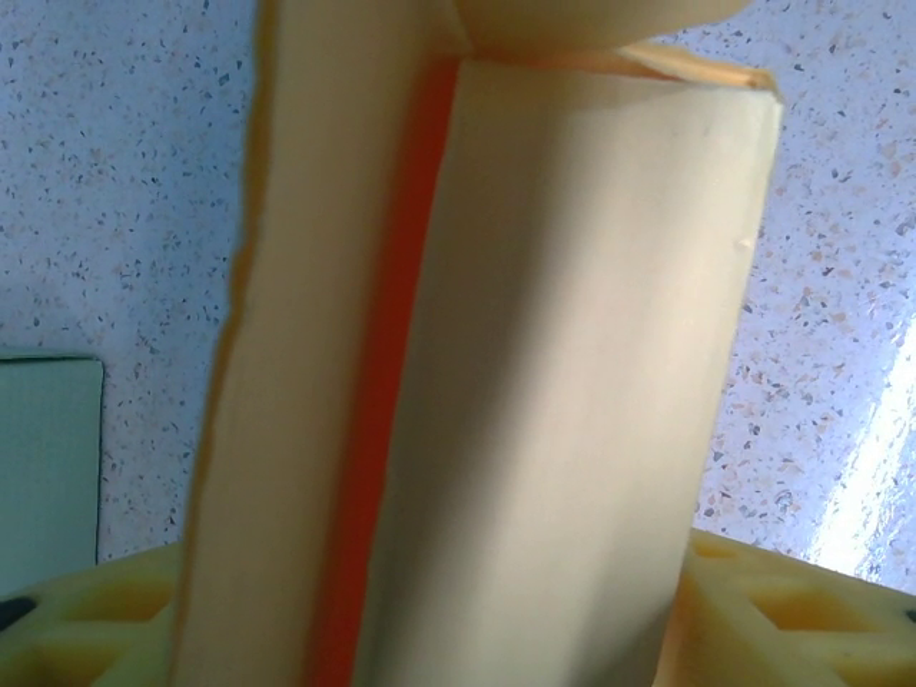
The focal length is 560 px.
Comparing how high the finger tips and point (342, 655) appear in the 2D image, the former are higher.
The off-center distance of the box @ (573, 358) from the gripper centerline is 1.1 cm to the right.
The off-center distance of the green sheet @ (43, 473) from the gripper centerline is 14.4 cm to the left.
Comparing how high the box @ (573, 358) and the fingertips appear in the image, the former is higher.
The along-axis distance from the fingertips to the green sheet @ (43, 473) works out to 7.7 cm.
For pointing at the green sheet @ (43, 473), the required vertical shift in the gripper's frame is down.
